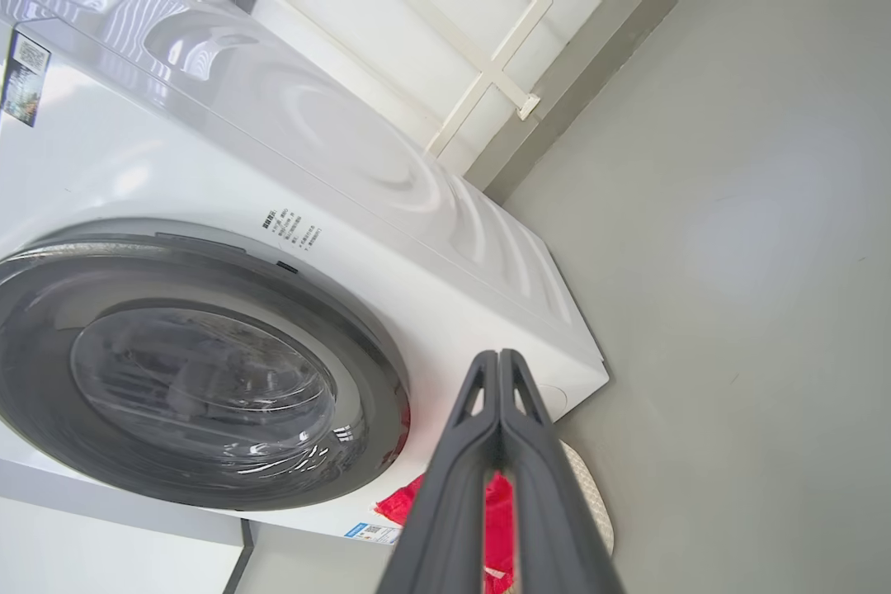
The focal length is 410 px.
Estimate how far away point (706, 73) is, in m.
0.74
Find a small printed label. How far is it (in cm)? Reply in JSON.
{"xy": [285, 223], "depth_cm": 38.2}
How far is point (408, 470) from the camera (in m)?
0.65
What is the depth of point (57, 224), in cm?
35.1
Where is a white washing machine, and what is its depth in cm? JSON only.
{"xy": [242, 279], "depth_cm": 36.3}
